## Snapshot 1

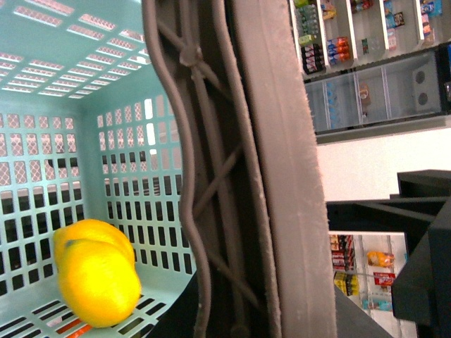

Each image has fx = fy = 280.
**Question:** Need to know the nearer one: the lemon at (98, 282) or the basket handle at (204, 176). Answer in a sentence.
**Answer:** Between the lemon at (98, 282) and the basket handle at (204, 176), the one that comes first in depth is the basket handle.

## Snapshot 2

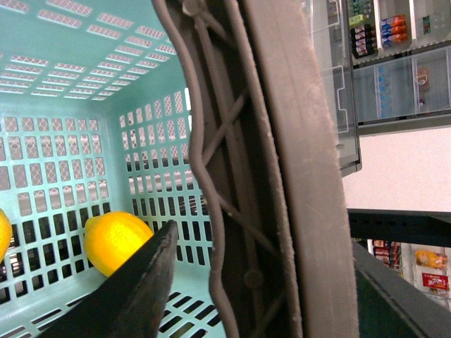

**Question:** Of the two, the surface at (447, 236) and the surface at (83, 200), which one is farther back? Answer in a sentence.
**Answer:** Between the surface at (447, 236) and the surface at (83, 200), the more distant from the lens is the surface at (447, 236).

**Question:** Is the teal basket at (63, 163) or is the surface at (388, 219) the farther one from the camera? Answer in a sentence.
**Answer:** Ranking the teal basket at (63, 163) and the surface at (388, 219) by depth, the farther comes out as the surface at (388, 219).

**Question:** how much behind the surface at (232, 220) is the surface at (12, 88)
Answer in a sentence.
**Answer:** Measured from the camera, the surface at (12, 88) sits behind the surface at (232, 220) by 17.2 cm.

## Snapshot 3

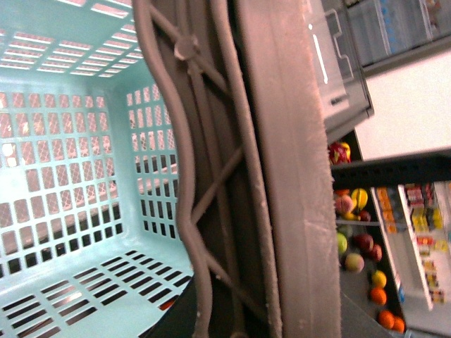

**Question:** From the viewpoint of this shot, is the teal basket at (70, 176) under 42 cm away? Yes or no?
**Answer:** yes

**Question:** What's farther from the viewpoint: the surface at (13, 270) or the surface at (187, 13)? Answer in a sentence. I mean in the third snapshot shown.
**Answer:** Between the surface at (187, 13) and the surface at (13, 270), the one that lies farther from the camera is the surface at (13, 270).

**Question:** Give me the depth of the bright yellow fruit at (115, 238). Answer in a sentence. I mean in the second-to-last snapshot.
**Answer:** Measured from the camera, the bright yellow fruit at (115, 238) is 29.2 cm away.

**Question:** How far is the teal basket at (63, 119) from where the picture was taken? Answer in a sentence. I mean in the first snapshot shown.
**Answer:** The teal basket at (63, 119) has a depth from the camera of 30.5 cm.

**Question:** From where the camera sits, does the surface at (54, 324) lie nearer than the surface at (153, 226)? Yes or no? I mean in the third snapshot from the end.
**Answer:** yes

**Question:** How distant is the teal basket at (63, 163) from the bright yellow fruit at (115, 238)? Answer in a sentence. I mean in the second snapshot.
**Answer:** From the bright yellow fruit at (115, 238) to the teal basket at (63, 163) it is 9.9 cm.

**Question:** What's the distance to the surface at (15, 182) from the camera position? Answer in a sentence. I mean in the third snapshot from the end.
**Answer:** The photo places the surface at (15, 182) at a depth of 27.3 cm.

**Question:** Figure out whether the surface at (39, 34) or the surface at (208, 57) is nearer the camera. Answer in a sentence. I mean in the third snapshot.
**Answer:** Of the surface at (39, 34) and the surface at (208, 57), the one nearer the lens is the surface at (208, 57).

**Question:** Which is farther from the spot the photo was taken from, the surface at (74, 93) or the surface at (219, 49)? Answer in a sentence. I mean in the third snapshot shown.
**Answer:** Comparing the surface at (219, 49) and the surface at (74, 93), the more distant object is the surface at (74, 93).

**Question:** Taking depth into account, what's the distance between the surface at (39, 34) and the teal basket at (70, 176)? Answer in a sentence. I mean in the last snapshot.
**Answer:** Going straight from the surface at (39, 34) to the teal basket at (70, 176) covers 15.0 cm.

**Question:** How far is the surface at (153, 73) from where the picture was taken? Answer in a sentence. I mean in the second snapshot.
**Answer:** Looking through the camera, the surface at (153, 73) is about 28.1 cm away.

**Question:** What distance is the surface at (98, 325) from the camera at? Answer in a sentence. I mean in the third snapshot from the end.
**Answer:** The distance between the camera and the surface at (98, 325) comes out to 23.8 cm.

